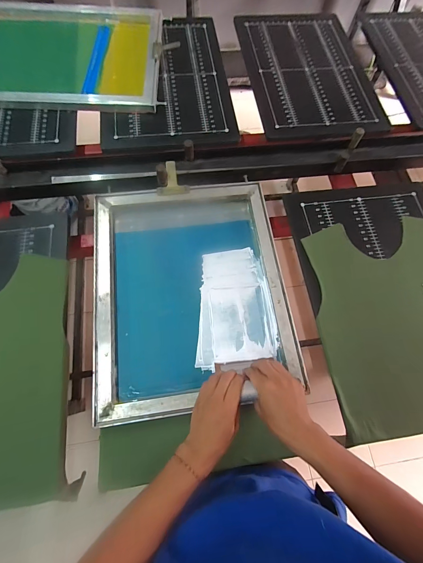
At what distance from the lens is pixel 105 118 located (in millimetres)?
782

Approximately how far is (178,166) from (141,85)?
11.48 inches

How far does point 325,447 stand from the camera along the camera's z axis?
39.8cm

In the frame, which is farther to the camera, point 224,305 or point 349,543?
point 224,305

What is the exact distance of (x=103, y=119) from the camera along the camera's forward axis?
0.782 metres

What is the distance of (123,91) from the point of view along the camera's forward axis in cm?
79.7

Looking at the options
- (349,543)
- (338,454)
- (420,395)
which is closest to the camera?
(349,543)

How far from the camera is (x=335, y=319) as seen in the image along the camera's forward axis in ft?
2.001

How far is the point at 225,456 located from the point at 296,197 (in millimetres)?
619

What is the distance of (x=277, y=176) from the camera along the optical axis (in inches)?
29.24

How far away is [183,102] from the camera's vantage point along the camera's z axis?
0.817m

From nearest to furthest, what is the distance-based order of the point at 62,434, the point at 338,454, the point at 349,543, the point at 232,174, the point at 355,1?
1. the point at 349,543
2. the point at 338,454
3. the point at 62,434
4. the point at 232,174
5. the point at 355,1

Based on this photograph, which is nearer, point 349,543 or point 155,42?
point 349,543

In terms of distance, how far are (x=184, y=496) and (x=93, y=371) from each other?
276 mm

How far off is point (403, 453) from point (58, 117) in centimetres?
183.8

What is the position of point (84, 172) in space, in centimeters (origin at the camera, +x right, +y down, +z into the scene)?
(-33.9, -29.2, 72.6)

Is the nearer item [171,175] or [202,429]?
[202,429]

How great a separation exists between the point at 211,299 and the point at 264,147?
46.4 centimetres

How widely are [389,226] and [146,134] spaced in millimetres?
699

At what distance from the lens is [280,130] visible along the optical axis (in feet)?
2.620

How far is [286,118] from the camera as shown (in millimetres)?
813

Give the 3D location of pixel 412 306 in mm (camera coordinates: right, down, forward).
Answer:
(472, 59, 641)

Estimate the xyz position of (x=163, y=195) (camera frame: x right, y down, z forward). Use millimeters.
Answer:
(-121, -215, 684)
